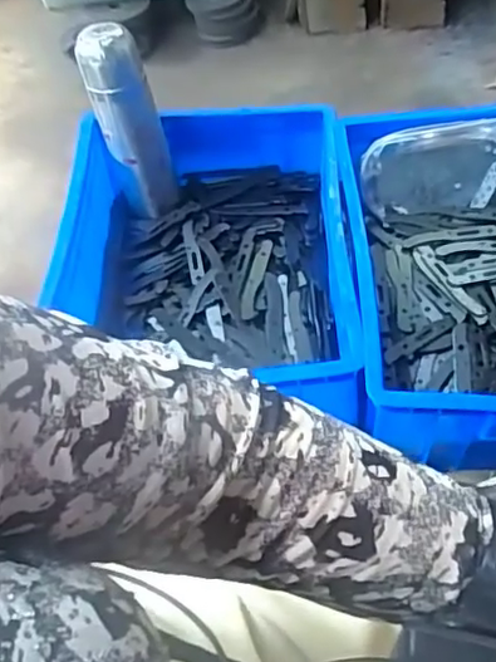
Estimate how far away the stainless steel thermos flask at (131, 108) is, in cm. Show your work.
Edge pixels: (93, 23), (160, 216)
Physical size ~ 22.8 cm
Size in the image = sqrt((160 - 93)**2 + (216 - 23)**2) = 204 px
Focal length ~ 690 px
Depth = focal length * physical size / size in the image = 690 * 22.8 / 204 = 77.1 cm
